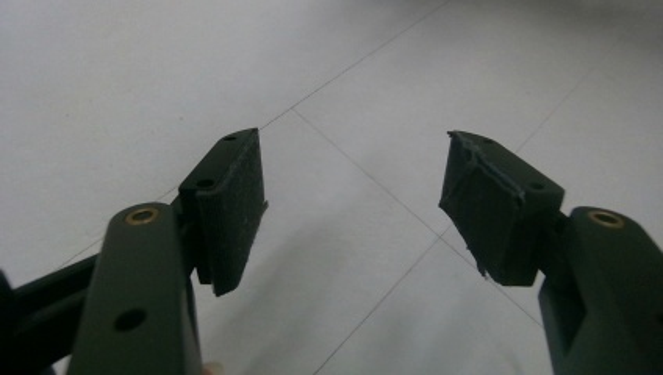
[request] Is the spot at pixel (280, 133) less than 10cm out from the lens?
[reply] no
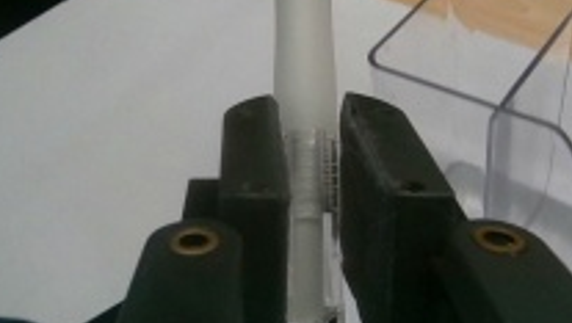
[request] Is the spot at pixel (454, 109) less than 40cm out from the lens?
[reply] yes
